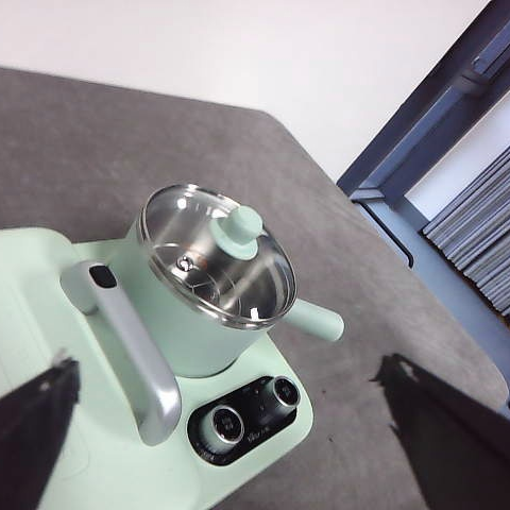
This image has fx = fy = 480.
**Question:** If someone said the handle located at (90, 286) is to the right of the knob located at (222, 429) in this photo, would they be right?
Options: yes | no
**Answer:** no

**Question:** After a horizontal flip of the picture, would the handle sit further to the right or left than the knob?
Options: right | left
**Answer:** right

